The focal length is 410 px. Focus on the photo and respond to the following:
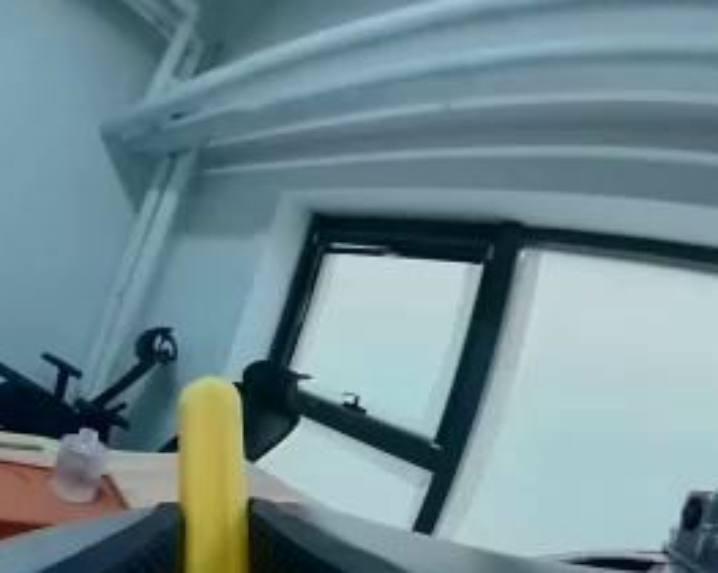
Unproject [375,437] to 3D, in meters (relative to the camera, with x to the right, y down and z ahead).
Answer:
(0.083, 0.589, 1.619)

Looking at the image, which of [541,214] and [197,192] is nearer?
[541,214]

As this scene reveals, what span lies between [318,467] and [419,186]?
1.20m

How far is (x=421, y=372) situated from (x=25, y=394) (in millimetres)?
1578

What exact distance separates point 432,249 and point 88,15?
232.9 cm

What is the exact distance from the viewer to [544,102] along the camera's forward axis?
124.7 centimetres

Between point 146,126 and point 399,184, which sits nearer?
point 399,184

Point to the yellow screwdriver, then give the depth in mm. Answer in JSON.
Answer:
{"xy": [208, 557], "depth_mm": 88}

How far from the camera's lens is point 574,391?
1415mm

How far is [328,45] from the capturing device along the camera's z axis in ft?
4.03

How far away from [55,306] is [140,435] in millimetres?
908

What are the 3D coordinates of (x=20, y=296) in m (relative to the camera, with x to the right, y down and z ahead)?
(-1.771, 0.042, 1.697)

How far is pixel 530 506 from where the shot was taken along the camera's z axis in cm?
133.9

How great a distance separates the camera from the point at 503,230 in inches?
63.82

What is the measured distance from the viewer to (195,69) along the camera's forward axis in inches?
85.13

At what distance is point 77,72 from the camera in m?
1.83

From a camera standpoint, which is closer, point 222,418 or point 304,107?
point 222,418

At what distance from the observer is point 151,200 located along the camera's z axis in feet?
6.74
